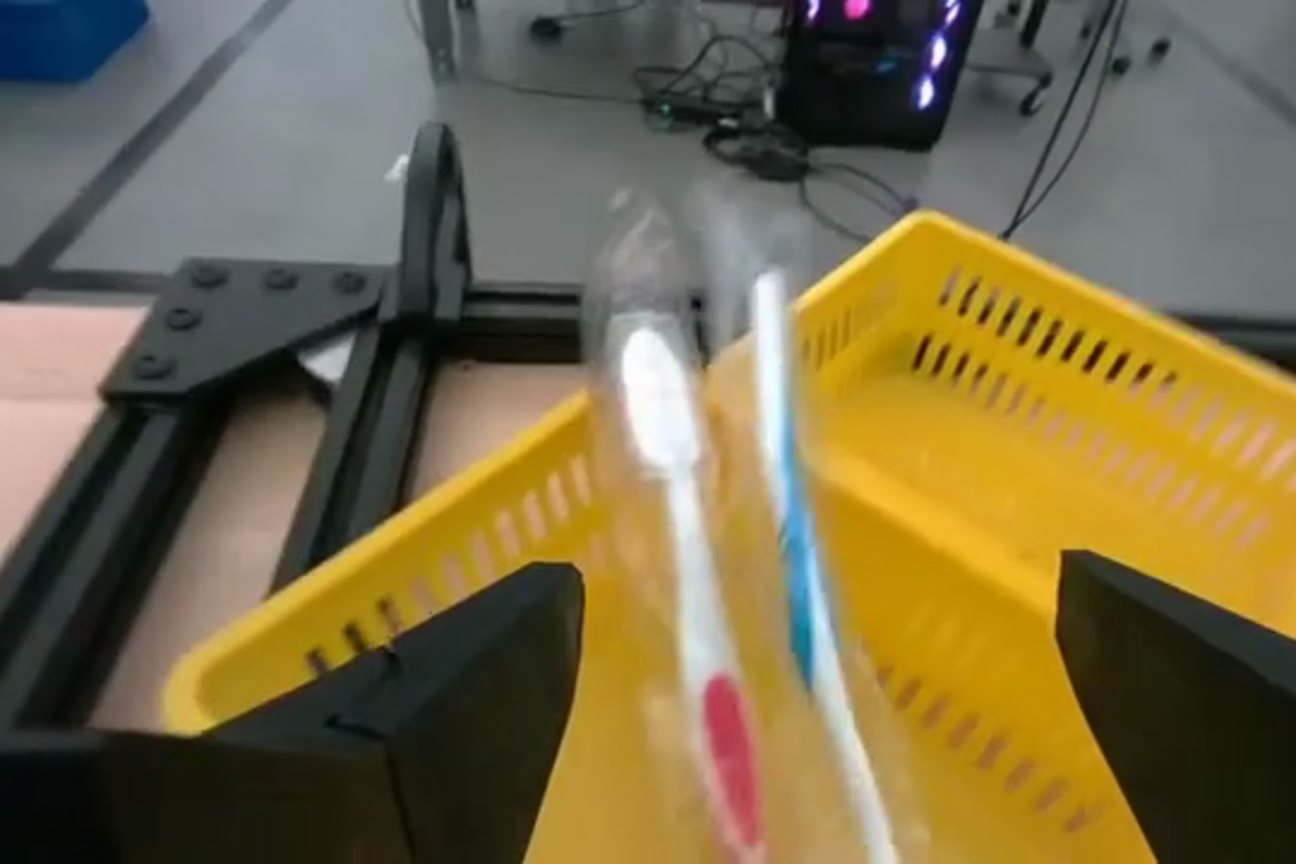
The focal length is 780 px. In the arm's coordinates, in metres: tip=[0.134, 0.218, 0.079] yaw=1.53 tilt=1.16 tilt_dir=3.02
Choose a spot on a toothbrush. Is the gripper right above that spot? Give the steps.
Toothbrush: at (812, 622)
Going straight down, the gripper lands at: (760, 715)
Offset right in the picture ≈ 0.007 m
Offset up in the picture ≈ 0.011 m
Picture right, in the arm's axes = (cos(yaw), sin(yaw)) = (cos(1.53), sin(1.53)) = (0.041, 0.999)
Picture up, in the arm's axes = (-sin(yaw), cos(yaw)) = (-0.999, 0.041)
Move = offset right * picture right + offset up * picture up = 0.007 * (0.041, 0.999) + 0.011 * (-0.999, 0.041) = (-0.011, 0.007) m
Target = tip + move = (0.134, 0.218) + (-0.011, 0.007) = (0.123, 0.225) m
Distance to move = sqrt((-0.011)^2 + 0.007^2) = 0.013 m
Lined up (within 0.02 m)? 0.013 < 0.02, so yes
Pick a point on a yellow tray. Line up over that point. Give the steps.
Yellow tray: at (1040, 423)
Going straight down, the gripper lands at: (760, 715)
Offset right in the picture ≈ 0.097 m
Offset up in the picture ≈ 0.119 m
Picture right, in the arm's axes = (cos(yaw), sin(yaw)) = (cos(1.53), sin(1.53)) = (0.041, 0.999)
Picture up, in the arm's axes = (-sin(yaw), cos(yaw)) = (-0.999, 0.041)
Move = offset right * picture right + offset up * picture up = 0.097 * (0.041, 0.999) + 0.119 * (-0.999, 0.041) = (-0.115, 0.102) m
Target = tip + move = (0.134, 0.218) + (-0.115, 0.102) = (0.019, 0.320) m
Distance to move = sqrt((-0.115)^2 + 0.102^2) = 0.154 m
Already lined up (within 0.02 m)? 0.154 >= 0.02, so no
